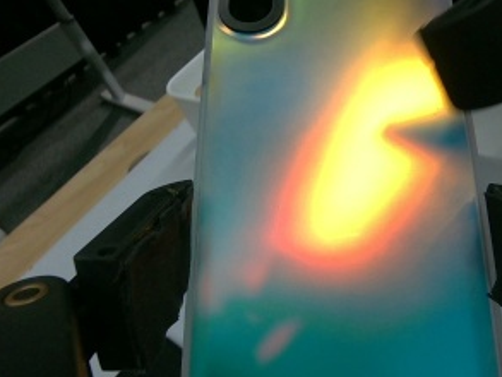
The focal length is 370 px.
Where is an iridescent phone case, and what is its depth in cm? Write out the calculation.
Pixel: (340, 304)
Endpoints: (196, 191), (473, 191)
Apparent size = 473 - 196 = 277 px
True size ≈ 6.4 cm
Depth = focal length × true size / apparent size = 370 × 6.4 / 277 = 8.5 cm
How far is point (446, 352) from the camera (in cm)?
8.0
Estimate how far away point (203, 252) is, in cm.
8.2
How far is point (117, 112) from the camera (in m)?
1.687
